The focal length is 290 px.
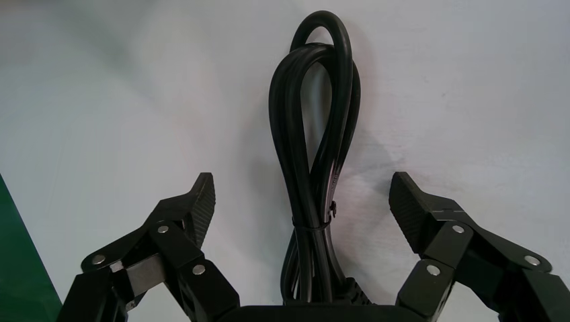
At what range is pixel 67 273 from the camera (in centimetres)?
29.0

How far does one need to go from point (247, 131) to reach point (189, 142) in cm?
4.2

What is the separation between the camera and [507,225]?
0.154m

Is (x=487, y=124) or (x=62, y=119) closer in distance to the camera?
(x=487, y=124)

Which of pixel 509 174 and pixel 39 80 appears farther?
pixel 39 80

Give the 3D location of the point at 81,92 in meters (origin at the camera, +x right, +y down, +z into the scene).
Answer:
(-0.141, -0.050, 0.200)

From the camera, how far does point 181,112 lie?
7.20 inches

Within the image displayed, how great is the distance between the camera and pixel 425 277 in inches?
3.23

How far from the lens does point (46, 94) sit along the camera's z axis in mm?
210

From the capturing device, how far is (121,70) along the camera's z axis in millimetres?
185

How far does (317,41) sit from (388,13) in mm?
35

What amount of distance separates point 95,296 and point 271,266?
140 mm

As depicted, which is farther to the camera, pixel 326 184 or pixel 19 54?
pixel 19 54

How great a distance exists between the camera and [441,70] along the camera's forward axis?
138 mm

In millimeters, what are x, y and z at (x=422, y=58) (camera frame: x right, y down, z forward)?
(65, -50, 138)

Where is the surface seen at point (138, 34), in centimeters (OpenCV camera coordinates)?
(-8.8, -7.8, 17.3)

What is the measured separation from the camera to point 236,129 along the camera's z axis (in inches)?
6.96

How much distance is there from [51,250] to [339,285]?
284 millimetres

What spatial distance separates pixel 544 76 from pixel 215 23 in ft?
0.524

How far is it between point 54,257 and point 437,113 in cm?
35.4

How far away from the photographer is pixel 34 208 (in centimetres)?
26.4
